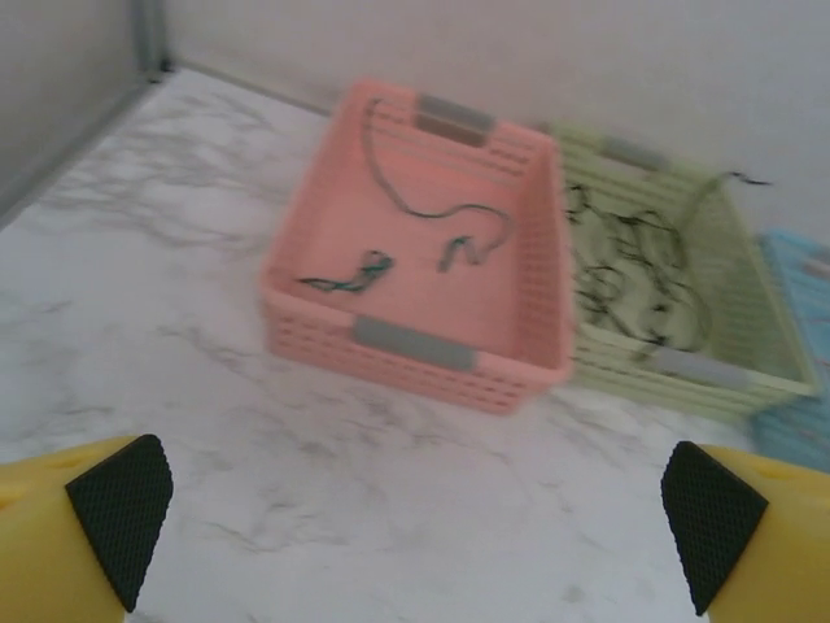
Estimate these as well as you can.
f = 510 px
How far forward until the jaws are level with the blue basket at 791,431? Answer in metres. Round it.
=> 0.24 metres ahead.
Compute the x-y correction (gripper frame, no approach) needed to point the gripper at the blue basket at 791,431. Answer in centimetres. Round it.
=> You'd move 30 centimetres to the right and 21 centimetres down.
